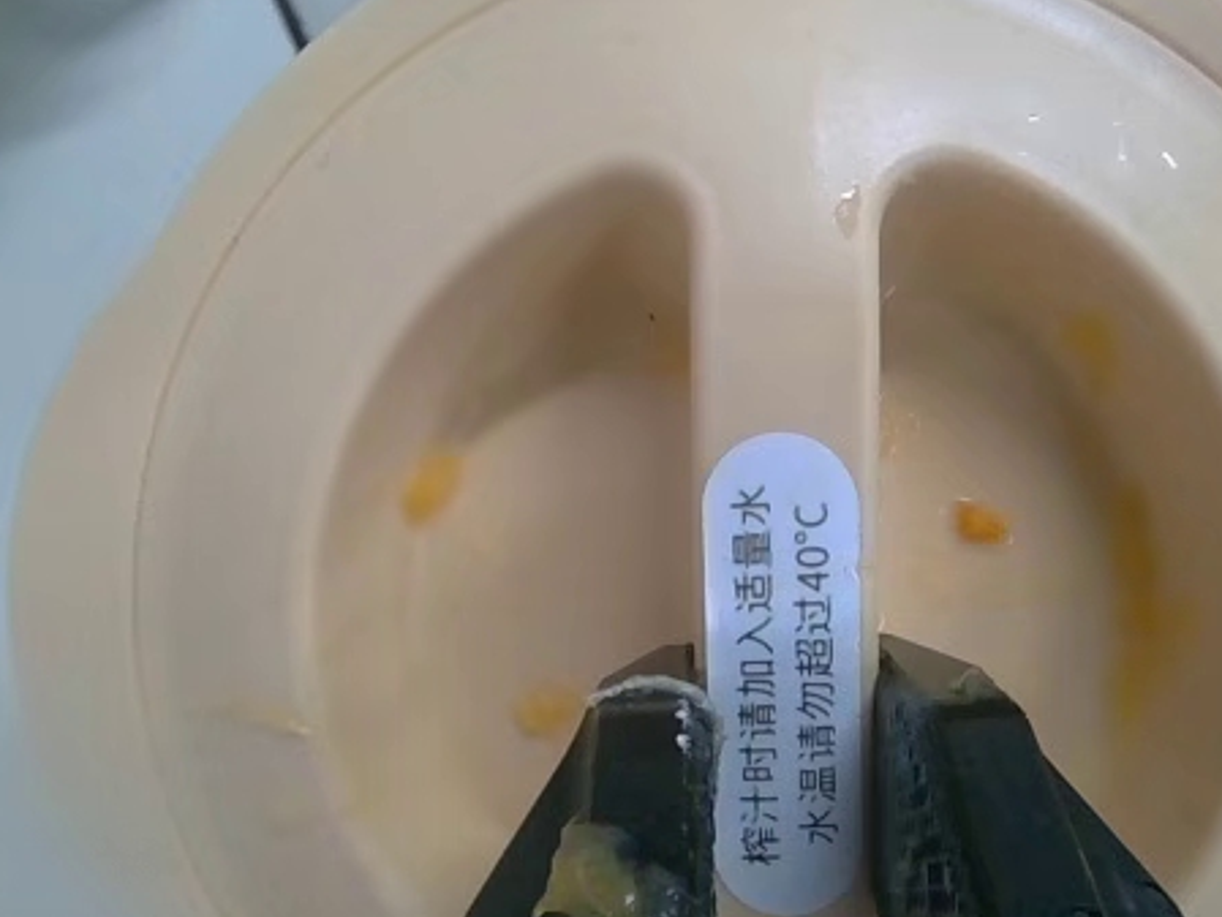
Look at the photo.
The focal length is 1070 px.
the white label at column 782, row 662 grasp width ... 1.3 cm.
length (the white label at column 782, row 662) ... 4.2 cm.
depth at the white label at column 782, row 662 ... 9.2 cm.
